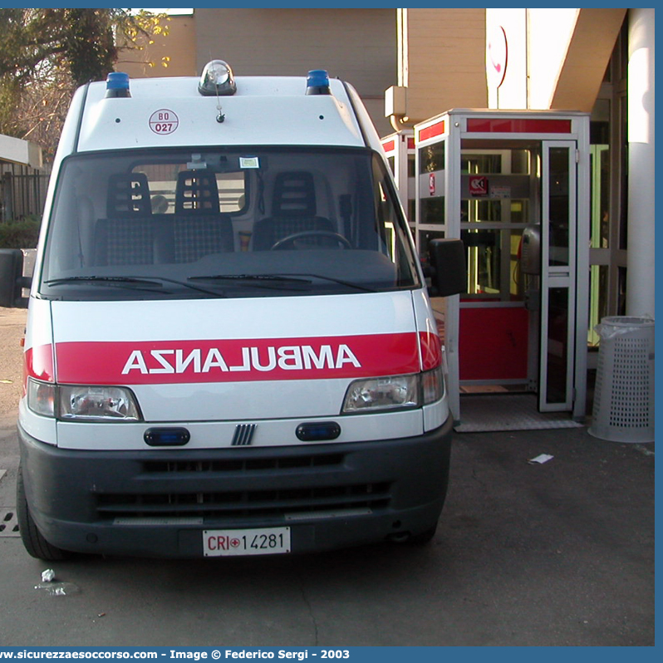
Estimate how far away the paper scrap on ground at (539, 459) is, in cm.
640.6
